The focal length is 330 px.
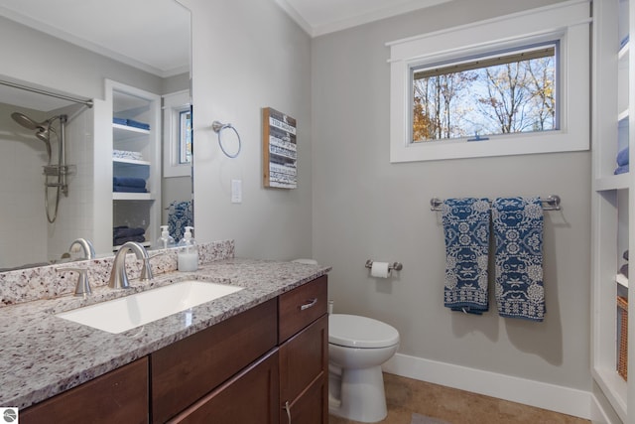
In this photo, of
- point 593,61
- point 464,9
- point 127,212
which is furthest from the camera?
point 464,9

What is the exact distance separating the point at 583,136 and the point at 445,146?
2.33 ft

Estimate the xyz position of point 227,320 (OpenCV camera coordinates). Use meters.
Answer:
(-0.24, 0.29, 0.89)

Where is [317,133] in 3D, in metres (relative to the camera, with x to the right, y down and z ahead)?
(0.00, -0.61, 2.54)

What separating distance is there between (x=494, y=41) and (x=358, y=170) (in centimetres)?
115

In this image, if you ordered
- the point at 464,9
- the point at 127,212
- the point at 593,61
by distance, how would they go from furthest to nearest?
the point at 464,9, the point at 593,61, the point at 127,212

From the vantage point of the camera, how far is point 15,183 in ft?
3.19

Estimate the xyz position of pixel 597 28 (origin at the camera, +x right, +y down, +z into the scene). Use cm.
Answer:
(147, -96, 172)

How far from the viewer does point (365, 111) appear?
2.37 meters

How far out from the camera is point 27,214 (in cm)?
100

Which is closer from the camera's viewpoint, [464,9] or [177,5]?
[177,5]

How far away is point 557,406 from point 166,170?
2.46 m

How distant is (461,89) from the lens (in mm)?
2219

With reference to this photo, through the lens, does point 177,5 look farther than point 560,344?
No

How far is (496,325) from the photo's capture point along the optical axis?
203 centimetres

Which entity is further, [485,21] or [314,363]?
[485,21]

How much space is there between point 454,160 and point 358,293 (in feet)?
3.73

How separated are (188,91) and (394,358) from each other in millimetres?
2091

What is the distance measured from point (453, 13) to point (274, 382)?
2.35 meters

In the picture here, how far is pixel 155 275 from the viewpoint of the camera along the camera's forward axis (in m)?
1.29

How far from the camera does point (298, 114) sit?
2.39m

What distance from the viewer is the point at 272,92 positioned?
2.11m

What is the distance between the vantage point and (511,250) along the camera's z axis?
187cm
